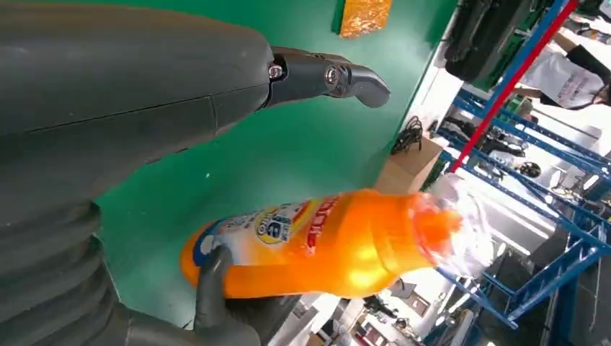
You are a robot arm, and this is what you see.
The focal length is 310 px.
| the surface at <299, 316> distance from lens | 157.5 cm |
| measured depth of the surface at <488, 86> | 205.5 cm |
| proximity winner the surface at <190, 224> vs the surface at <171, 316> | the surface at <190, 224> |
| the surface at <115, 259> depth estimate | 33.5 cm |
| the surface at <182, 319> distance from lens | 53.0 cm |
| the surface at <115, 259> ↔ the surface at <299, 316> distance | 140.1 cm |
| depth to the surface at <358, 60> | 49.2 cm |
